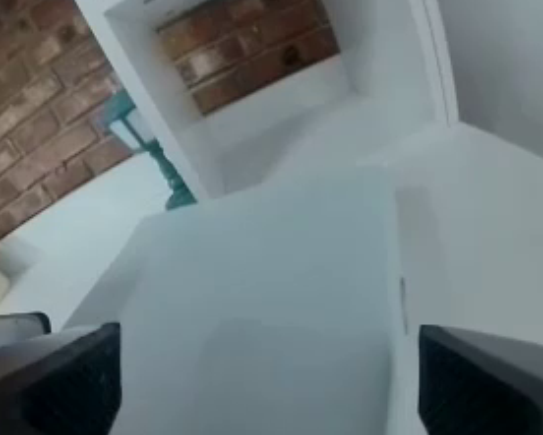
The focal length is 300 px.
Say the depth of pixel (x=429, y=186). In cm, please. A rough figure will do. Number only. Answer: 25
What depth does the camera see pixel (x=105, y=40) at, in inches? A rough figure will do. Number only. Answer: 8
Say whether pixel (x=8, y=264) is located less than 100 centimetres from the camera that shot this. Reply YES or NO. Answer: YES
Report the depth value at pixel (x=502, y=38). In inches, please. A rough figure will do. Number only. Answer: 12
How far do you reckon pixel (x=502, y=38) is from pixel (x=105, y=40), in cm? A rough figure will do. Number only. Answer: 48
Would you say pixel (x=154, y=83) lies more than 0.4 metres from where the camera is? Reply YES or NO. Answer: NO
